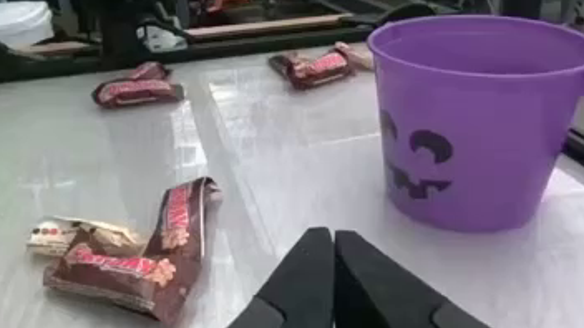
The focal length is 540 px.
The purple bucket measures 11 centimeters across.
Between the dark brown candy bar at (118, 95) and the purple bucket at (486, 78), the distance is 41 centimeters.
